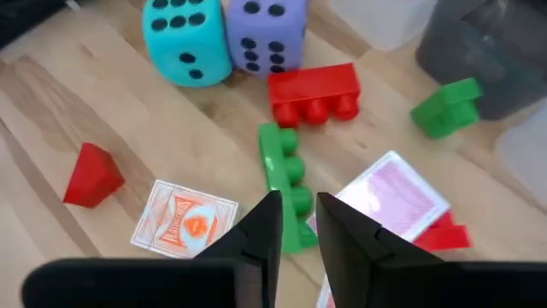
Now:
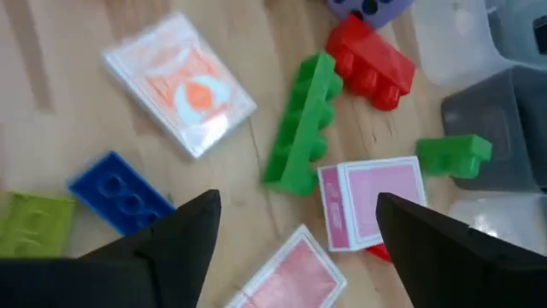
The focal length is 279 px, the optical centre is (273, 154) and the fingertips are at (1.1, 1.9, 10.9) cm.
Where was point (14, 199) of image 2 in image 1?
out of view
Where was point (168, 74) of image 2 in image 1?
[169, 225]
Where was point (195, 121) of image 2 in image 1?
[202, 246]
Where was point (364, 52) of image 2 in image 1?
[298, 92]
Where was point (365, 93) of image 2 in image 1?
[324, 119]
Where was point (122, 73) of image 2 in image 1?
[143, 245]
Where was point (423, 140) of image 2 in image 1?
[415, 108]
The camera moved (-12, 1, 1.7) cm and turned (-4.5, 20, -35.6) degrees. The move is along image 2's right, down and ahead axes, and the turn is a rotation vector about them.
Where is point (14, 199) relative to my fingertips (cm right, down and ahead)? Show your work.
In image 1: out of view, so can't triangulate
Depth by eye ≈ 15.6 cm
Right of the camera = (x − centre x) × depth / focal length = (14 − 273) × 15.6 / 279 = -14.5 cm
Down from the camera = (y − centre y) × depth / focal length = (199 − 154) × 15.6 / 279 = 2.5 cm
Offset = (right, down, depth) − fingertips = (-14.5, 2.5, 15.6) − (1.1, 1.9, 10.9) = (-15.6, 0.6, 4.7) cm
Between the fingers? no
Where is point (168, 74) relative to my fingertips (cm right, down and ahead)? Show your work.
In image 1: (169, 225)
Lens distortion: small
Without the rotation = (169, 225) rotated by (4.5, -20, 35.6) degrees = (20, 93)
Parallax in x = 20 − 168 = -148 px
Pixels from centre = 20 − 273 = -253 px
Depth = (focal length × move right − pixels from centre × move ahead) / parallax = (279 × (-12) − (-253) × 1.7) / (-148) = (-3348 − (-430.1)) / (-148) = -2917.9 / (-148) = 19.7 cm
Right of the camera = (x − centre x) × depth / focal length = (168 − 273) × 19.7 / 279 = -7.4 cm
Down from the camera = (y − centre y) × depth / focal length = (74 − 154) × 19.7 / 279 = -5.6 cm
Offset = (right, down, depth) − fingertips = (-7.4, -5.6, 19.7) − (1.1, 1.9, 10.9) = (-8.5, -7.5, 8.8) cm
Between the fingers? no
